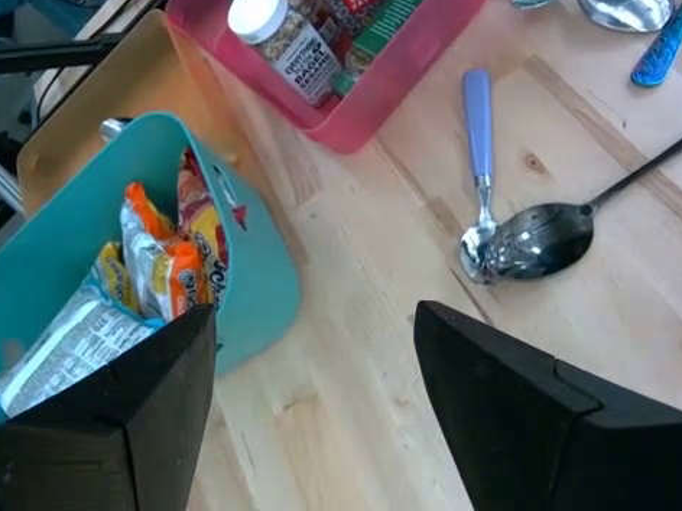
What's the range from the camera to the white-lidded jar @ [272, 28]? I need it in centimetres. Return JSON. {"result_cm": 32.9}
Per the end effector's camera, does it need to go up or down to point at the white-lidded jar @ [272, 28]? Return JSON. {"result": "up"}
Say whether the white-lidded jar @ [272, 28] is left of the gripper. Return JSON. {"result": true}
Is the large spoon @ [541, 241] positioned to the left or right of the gripper in this frame? Return JSON. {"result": "right"}
How far past the fingertips, in the pointing direction, is the large spoon @ [541, 241]? I need it in centimetres. Return JSON. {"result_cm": 17.1}
